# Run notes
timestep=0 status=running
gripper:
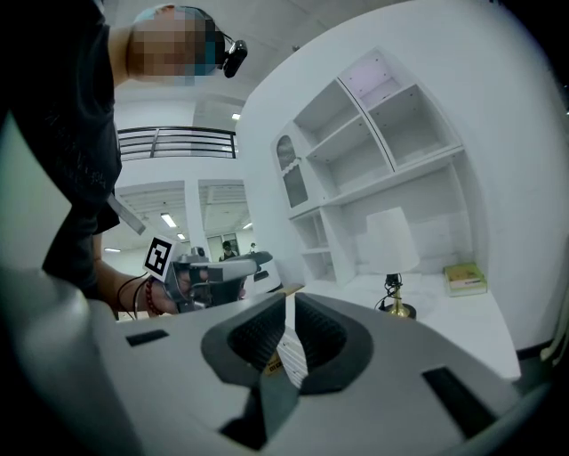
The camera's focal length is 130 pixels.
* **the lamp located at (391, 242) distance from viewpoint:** 0.30 meters
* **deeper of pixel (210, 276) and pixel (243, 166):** pixel (243, 166)
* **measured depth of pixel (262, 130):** 1.56 meters
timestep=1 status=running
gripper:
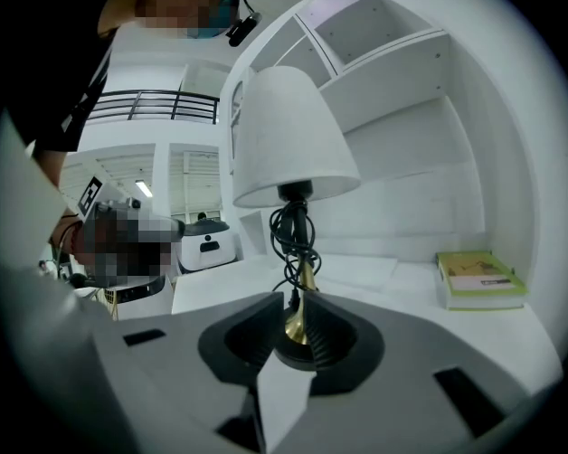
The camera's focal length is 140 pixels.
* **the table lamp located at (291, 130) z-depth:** 0.10 meters
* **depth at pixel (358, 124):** 0.39 meters
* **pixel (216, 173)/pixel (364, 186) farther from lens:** pixel (216, 173)
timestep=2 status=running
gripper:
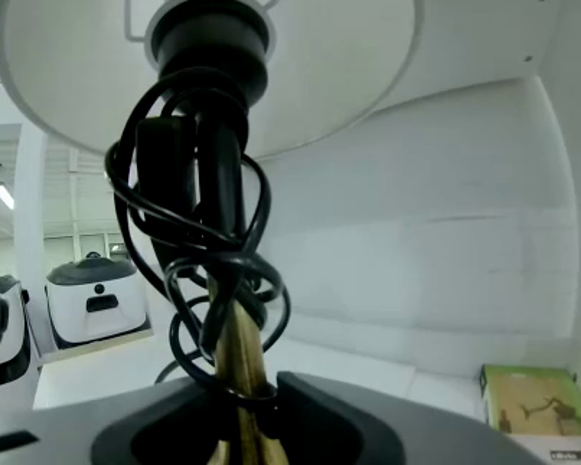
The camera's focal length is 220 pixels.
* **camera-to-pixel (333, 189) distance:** 0.49 meters
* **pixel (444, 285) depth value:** 0.35 meters
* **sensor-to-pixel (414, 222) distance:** 0.39 meters
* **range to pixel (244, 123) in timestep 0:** 2.04 meters
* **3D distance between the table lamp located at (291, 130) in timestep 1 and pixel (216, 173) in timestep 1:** 3.69 meters
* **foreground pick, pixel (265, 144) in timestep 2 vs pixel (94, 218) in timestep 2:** pixel (265, 144) in timestep 2
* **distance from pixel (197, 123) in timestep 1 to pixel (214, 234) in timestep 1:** 2.05 meters
